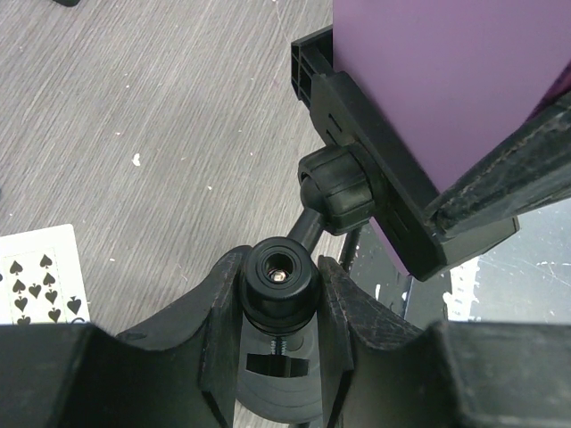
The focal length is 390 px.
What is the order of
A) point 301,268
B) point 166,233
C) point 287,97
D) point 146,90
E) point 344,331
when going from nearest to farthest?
point 344,331 → point 301,268 → point 166,233 → point 146,90 → point 287,97

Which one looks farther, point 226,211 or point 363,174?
point 226,211

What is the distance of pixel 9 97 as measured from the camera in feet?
0.983

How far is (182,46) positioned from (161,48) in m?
0.019

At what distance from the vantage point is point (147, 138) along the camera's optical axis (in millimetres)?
322

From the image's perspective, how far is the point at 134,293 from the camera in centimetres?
28.9

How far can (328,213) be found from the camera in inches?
4.94

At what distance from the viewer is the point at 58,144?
0.988 ft

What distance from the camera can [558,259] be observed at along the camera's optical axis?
16.11 inches

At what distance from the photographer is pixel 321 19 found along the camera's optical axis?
0.407 m

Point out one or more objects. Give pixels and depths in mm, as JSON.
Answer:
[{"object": "phone stand", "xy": [341, 185], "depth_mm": 127}]

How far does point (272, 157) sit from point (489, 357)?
12.80 inches

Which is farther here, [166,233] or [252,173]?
[252,173]

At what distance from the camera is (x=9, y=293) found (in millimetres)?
266

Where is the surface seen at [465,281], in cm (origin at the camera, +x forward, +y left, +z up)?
(37.0, -17.3, -6.5)

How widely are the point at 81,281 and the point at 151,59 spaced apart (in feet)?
0.652

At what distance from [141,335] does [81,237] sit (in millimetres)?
250

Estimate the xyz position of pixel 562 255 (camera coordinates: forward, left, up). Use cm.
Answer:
(41.3, -29.9, -4.5)
